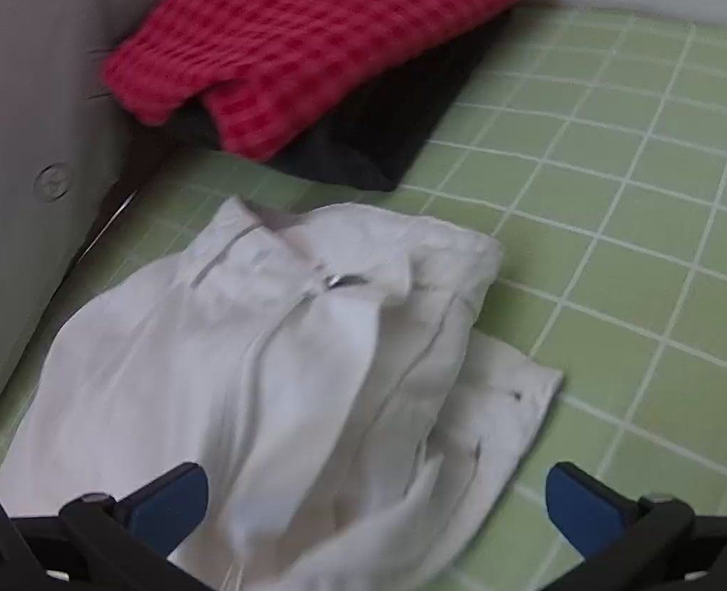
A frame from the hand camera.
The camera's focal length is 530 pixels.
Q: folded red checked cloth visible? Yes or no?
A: yes
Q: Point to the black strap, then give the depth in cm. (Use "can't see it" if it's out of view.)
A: can't see it
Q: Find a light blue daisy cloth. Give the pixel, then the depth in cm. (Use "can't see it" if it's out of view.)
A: can't see it
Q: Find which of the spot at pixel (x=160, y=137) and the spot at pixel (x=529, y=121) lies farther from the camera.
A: the spot at pixel (x=160, y=137)
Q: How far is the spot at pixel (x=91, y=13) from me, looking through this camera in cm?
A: 31.0 centimeters
